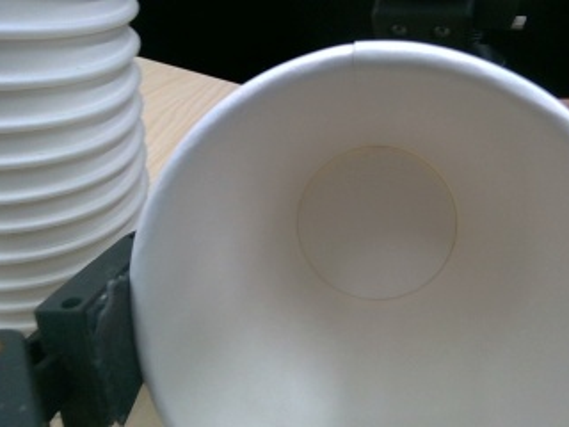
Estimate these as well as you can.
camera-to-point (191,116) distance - 47.4 centimeters
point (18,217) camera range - 12.7 centimeters
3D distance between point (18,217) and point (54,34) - 5.7 centimeters
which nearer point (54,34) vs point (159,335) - point (159,335)
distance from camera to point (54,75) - 11.1 centimeters
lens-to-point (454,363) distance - 8.3 centimeters
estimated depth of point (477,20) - 17.0 centimeters
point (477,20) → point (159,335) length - 18.5 centimeters
